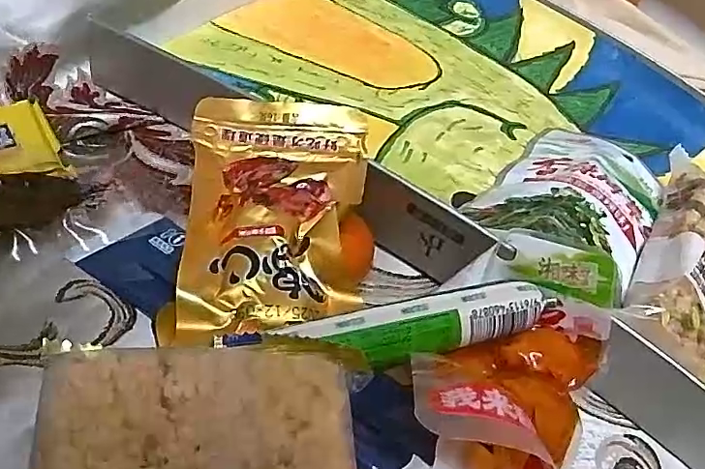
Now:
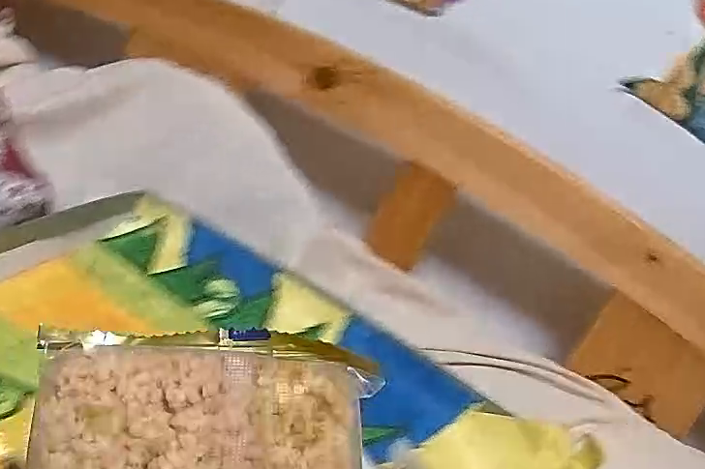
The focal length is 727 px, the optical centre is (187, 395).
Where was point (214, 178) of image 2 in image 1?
out of view
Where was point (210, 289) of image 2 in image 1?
[455, 10]
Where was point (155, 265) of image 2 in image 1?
out of view
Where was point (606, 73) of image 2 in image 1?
out of view
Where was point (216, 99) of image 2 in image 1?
out of view
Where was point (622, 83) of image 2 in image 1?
out of view
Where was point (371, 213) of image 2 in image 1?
out of view
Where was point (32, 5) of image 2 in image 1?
out of view
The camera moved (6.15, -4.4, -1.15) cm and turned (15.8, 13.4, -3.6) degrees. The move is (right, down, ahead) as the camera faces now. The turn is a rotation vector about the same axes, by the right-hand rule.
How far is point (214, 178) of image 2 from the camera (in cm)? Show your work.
Same point in image 1: out of view, so can't triangulate
Estimated depth ≈ 50.5 cm
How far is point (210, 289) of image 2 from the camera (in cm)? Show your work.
Same point in image 1: (455, 10)
Lens distortion: too large to triangulate
Estimated depth ≈ 47.1 cm
